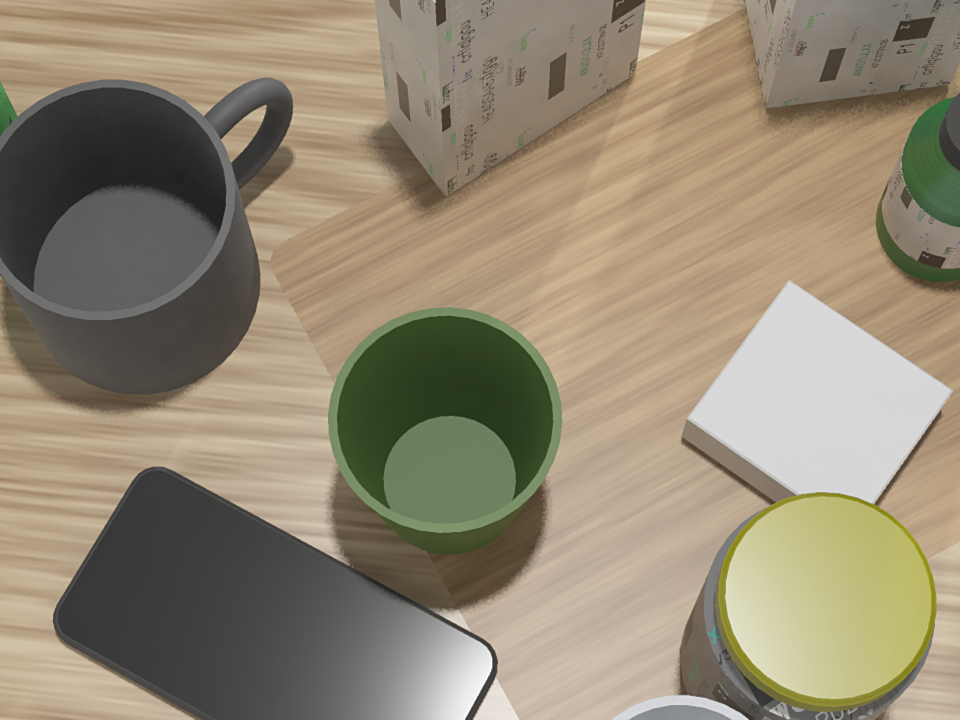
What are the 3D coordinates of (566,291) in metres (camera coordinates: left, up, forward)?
(-0.033, 0.026, 0.848)

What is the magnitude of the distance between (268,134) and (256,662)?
0.634 ft

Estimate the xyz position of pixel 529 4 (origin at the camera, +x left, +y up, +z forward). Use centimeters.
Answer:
(-1.6, 11.8, 75.0)

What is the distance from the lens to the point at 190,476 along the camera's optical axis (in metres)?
0.83

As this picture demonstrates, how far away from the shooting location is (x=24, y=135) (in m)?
0.78

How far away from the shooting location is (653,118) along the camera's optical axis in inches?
34.21

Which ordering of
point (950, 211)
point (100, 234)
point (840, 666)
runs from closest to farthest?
point (840, 666)
point (950, 211)
point (100, 234)

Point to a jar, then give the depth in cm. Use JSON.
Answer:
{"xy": [811, 613], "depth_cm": 69.0}

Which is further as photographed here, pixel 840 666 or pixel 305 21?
pixel 305 21

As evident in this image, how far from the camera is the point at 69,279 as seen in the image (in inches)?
33.33

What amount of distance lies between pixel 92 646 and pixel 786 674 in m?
0.26

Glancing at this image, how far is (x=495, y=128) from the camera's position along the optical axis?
82.9 centimetres

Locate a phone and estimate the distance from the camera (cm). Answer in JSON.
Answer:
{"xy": [258, 619], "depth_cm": 80.3}

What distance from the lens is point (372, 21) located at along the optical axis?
882mm

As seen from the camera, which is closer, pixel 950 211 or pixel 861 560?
pixel 861 560

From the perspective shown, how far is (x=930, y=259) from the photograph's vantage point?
2.718 ft

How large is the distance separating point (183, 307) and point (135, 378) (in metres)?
0.06

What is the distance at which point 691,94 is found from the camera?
87.2cm

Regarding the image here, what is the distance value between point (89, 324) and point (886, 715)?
31.1cm
